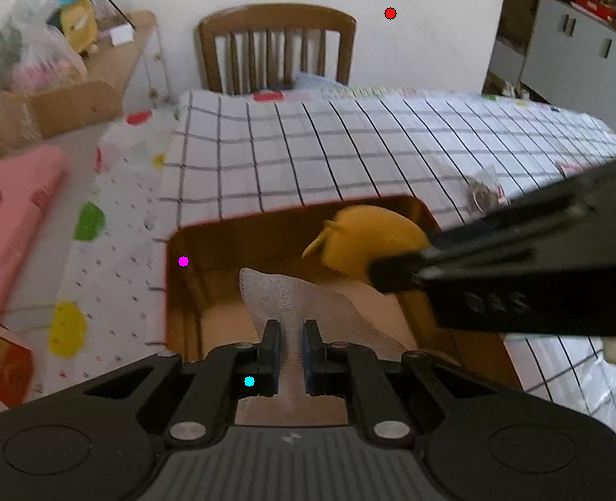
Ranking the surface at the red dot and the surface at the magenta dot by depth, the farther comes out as the surface at the red dot.
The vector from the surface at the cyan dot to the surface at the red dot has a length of 1.239 meters.
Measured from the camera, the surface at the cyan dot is 0.093 meters away.
